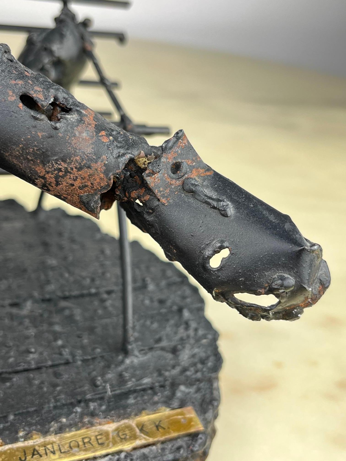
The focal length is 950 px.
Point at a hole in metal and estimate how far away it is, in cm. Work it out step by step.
Location: (46, 111)
Edges: (19, 98), (68, 113)
Apparent size = √((68 − 19)² + (113 − 98)²) = 51 px
True size ≈ 2.0 cm
Depth = focal length × true size / apparent size = 950 × 2.0 / 51 = 37.3 cm
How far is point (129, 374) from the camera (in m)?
0.472
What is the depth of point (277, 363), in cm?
55.4
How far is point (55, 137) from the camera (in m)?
0.373
